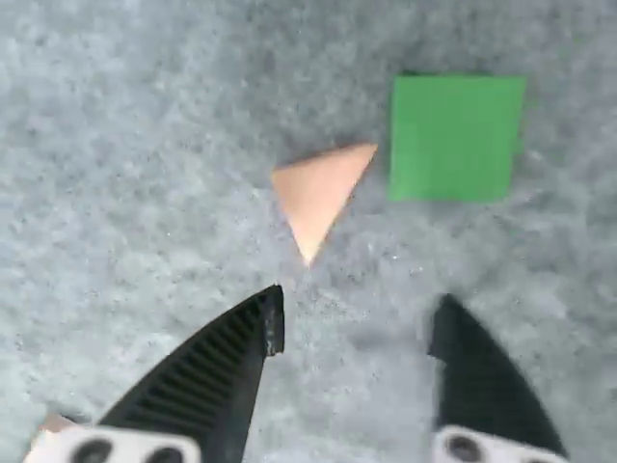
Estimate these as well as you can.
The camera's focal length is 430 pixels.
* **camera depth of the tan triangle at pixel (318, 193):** 14.4 cm
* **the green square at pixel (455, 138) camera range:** 12.8 cm
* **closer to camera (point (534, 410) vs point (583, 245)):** Point (534, 410)
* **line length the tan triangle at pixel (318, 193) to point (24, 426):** 18.1 cm
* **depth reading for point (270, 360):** 17.4 cm
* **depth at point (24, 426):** 20.1 cm
